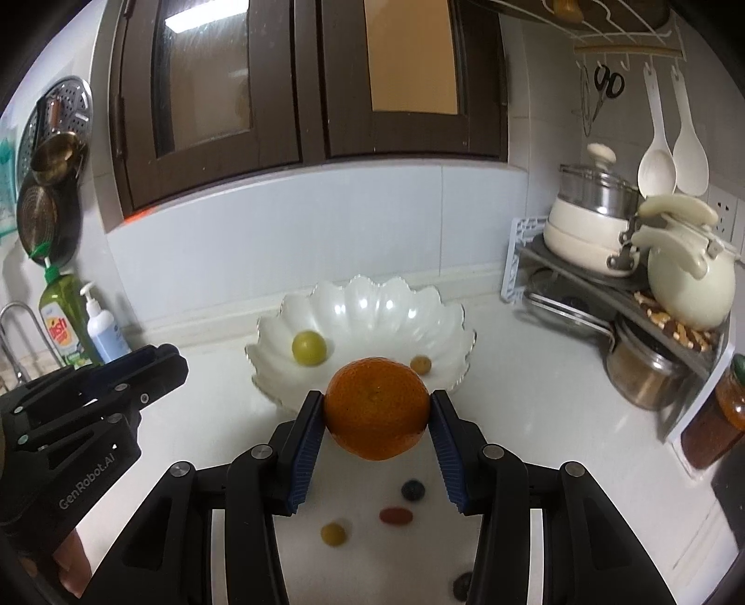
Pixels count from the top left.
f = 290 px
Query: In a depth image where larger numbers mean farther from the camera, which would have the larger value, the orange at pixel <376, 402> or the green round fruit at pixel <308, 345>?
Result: the green round fruit
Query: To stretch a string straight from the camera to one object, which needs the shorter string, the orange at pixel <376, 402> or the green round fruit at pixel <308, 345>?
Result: the orange
